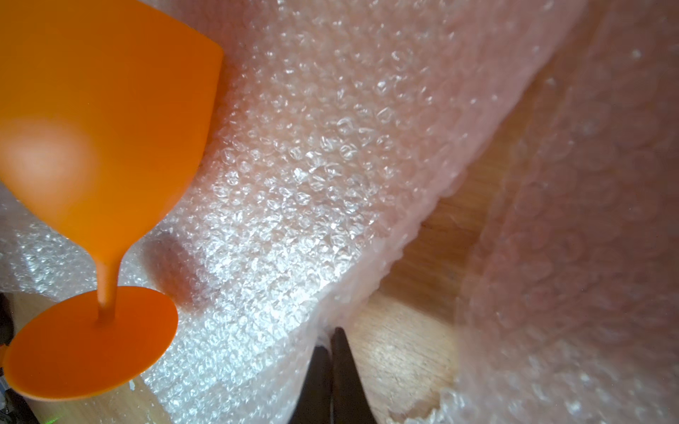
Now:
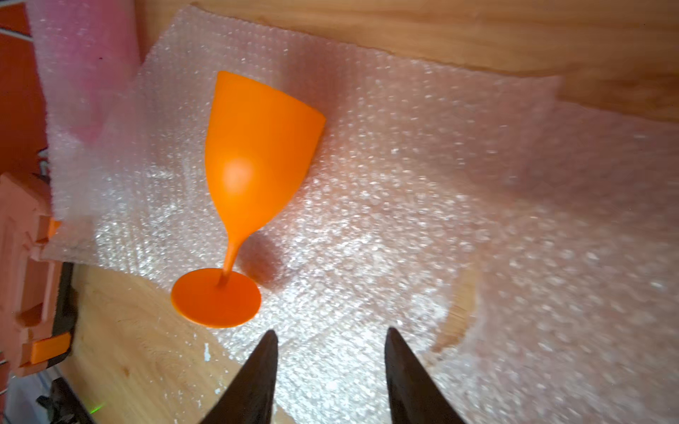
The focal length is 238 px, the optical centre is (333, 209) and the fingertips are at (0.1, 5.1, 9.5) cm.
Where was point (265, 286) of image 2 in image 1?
[184, 308]
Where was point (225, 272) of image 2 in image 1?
[103, 304]
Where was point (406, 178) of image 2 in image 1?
[363, 142]
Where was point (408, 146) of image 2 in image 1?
[364, 81]
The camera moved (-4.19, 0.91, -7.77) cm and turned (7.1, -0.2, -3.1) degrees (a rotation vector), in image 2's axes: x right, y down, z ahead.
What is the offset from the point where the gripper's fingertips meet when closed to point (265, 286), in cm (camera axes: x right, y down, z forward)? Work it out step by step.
Match in image 1: (184, 308)
Lens distortion: small
Corrected for the turn = (184, 308) rotated by (-7.1, 0.2, 3.1) degrees = (170, 335)
Disparity in x = 170 − 265 = -95 px
Pixels from centre = 170 − 333 = -163 px
Depth = (focal length × move right − pixels from centre × move ahead) ÷ disparity = (238 × (-4.19) − (-163) × (-7.77)) ÷ (-95) = (-997.22 − 1266.51) ÷ (-95) = -2263.73 ÷ (-95) = 23.8 cm
Right of the camera ≈ -6.8 cm
Down from the camera ≈ 7.2 cm
Offset = (right, down, depth) − fingertips = (-6.8, 7.2, 23.8) − (0.1, 5.1, 9.5) = (-6.9, 2.1, 14.3) cm
Between the fingers? no
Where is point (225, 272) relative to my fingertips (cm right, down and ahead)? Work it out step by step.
Match in image 1: (103, 304)
Lens distortion: small
Corrected for the turn = (103, 304) rotated by (-7.1, 0.2, 3.1) degrees = (86, 326)
Disparity in x = 86 − 225 = -139 px
Pixels from centre = 86 − 333 = -247 px
Depth = (focal length × move right − pixels from centre × move ahead) ÷ disparity = (238 × (-4.19) − (-247) × (-7.77)) ÷ (-139) = (-997.22 − 1919.19) ÷ (-139) = -2916.41 ÷ (-139) = 21.0 cm
Right of the camera ≈ -9.6 cm
Down from the camera ≈ 5.2 cm
Offset = (right, down, depth) − fingertips = (-9.6, 5.2, 21.0) − (0.1, 5.1, 9.5) = (-9.7, 0.1, 11.5) cm
Between the fingers? no
